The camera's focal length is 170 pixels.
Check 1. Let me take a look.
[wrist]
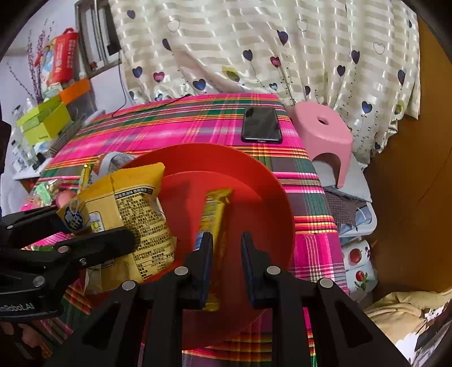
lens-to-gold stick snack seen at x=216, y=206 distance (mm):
172
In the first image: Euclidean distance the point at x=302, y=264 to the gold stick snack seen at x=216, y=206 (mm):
109
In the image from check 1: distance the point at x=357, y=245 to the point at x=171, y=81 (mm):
1180
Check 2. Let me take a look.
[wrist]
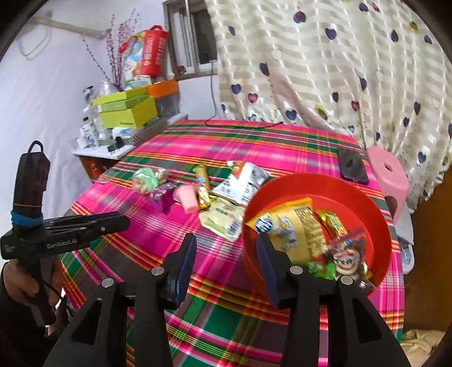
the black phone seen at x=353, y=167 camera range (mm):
346
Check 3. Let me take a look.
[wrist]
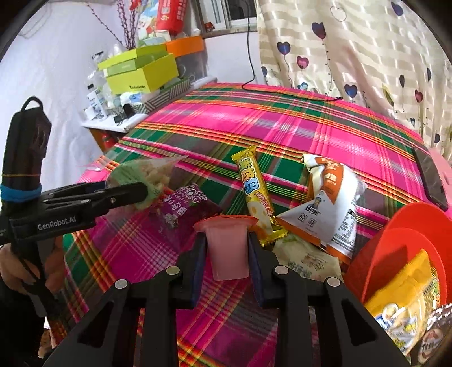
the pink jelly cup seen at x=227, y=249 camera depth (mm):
110
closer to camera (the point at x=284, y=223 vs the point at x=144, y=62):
point at x=284, y=223
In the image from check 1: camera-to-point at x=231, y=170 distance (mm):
221
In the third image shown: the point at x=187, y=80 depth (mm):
543
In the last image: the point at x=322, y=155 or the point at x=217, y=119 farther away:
point at x=217, y=119
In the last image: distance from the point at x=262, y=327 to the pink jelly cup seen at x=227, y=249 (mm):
80
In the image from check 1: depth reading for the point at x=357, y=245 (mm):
698
